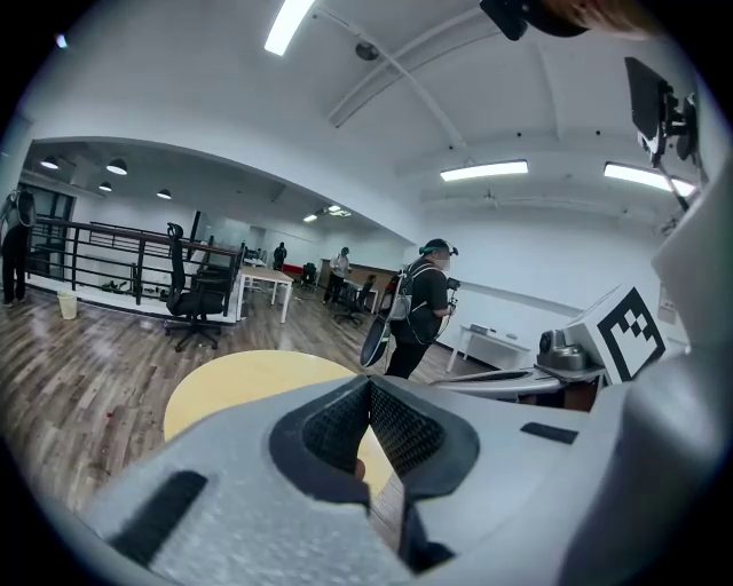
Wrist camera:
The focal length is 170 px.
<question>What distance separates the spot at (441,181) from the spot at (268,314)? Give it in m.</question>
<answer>4.31 m</answer>
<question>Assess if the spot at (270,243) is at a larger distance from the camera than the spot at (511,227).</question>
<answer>Yep</answer>
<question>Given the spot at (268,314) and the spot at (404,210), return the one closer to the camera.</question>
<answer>The spot at (268,314)</answer>
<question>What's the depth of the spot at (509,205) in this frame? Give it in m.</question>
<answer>2.70 m</answer>
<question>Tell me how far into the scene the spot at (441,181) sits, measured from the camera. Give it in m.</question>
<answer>3.07 m</answer>
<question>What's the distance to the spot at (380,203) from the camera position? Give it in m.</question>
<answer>3.23 m</answer>
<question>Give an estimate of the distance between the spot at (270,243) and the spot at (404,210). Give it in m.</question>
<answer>4.23 m</answer>
